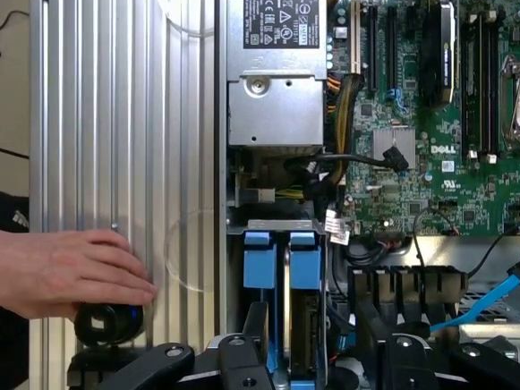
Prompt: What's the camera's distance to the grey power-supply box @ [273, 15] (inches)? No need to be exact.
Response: 9 in

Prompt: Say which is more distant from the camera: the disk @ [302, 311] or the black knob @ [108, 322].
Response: the black knob

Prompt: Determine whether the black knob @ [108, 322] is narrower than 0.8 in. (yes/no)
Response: no

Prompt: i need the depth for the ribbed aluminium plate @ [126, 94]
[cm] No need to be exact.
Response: 41 cm

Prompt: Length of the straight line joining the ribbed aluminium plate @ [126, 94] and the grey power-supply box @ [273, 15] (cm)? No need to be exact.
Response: 25 cm

